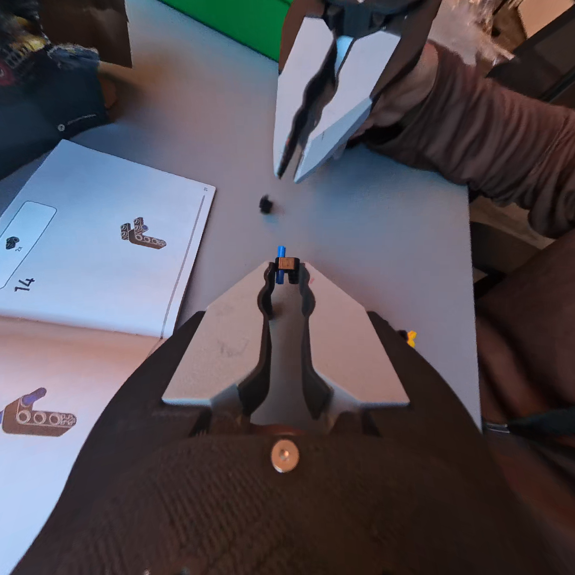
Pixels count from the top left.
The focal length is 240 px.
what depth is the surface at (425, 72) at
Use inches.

roughly 8.2 inches

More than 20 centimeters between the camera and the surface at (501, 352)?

yes

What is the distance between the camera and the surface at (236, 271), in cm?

roughly 17.0 centimeters

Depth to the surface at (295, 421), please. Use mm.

roughly 147 millimeters

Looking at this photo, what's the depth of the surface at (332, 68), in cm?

roughly 16.4 centimeters

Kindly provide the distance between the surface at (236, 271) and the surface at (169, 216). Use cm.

roughly 5.9 centimeters

